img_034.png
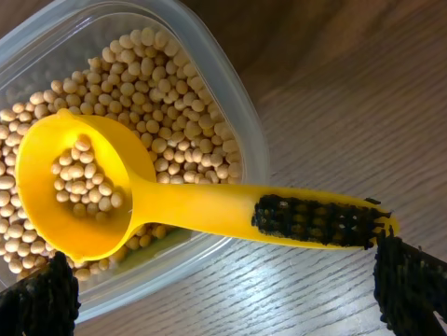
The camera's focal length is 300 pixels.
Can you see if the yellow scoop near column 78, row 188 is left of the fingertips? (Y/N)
Y
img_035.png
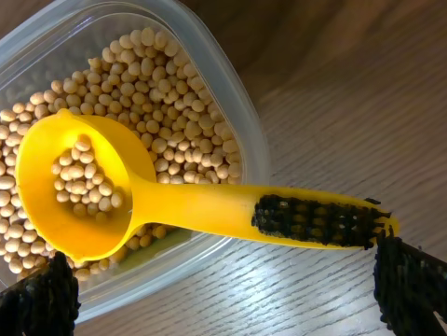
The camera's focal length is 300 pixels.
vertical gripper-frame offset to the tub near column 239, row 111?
1.7 inches up
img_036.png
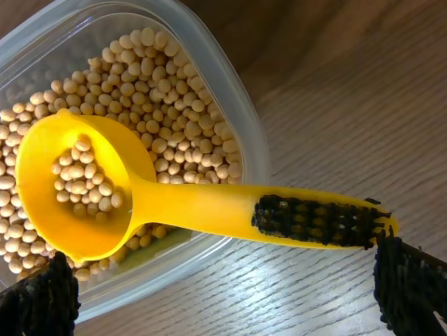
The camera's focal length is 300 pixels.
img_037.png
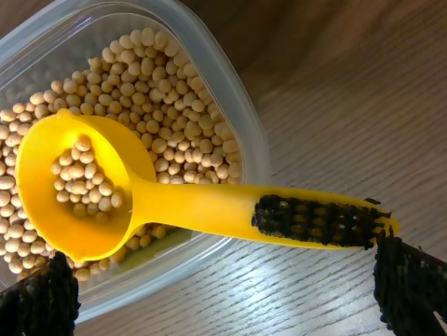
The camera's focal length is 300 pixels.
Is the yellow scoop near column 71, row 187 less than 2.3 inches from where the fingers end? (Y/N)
N
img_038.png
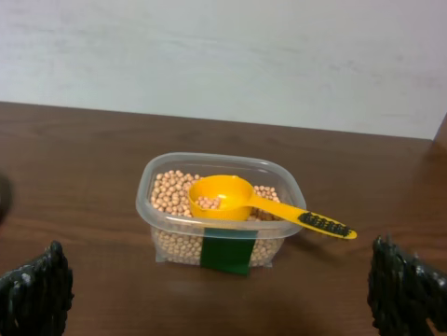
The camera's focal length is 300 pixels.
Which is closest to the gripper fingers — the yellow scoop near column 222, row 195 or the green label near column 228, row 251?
The green label
